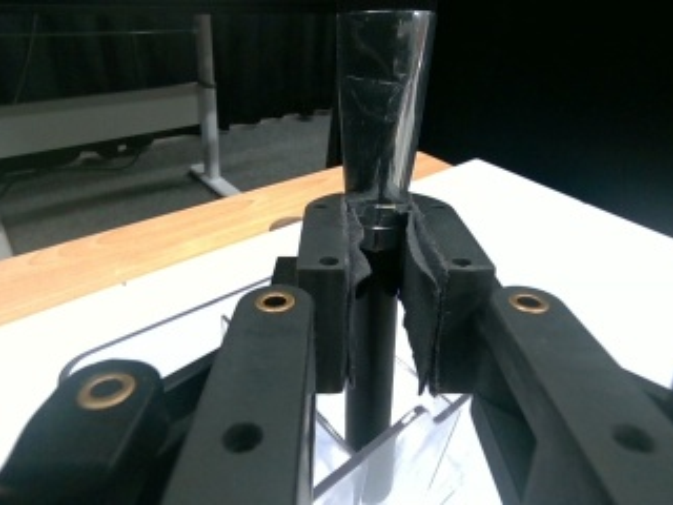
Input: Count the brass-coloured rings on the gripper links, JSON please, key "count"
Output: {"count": 3}
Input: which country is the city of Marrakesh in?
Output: Morocco
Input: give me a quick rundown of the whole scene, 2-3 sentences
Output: A black two-jaw gripper is closed around an upright dark object with a glossy, flared top. Below it is a white surface with some clear plastic on it, next to a light wood edge. The background is dark, with a grey floor and a pale metal leg on the left.
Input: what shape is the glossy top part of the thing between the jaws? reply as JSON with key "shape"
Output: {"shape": "tapered cylinder, wider at the top"}
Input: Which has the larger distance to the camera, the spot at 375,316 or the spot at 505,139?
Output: The spot at 505,139
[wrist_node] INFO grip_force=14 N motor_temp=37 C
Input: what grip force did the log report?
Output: 14 N
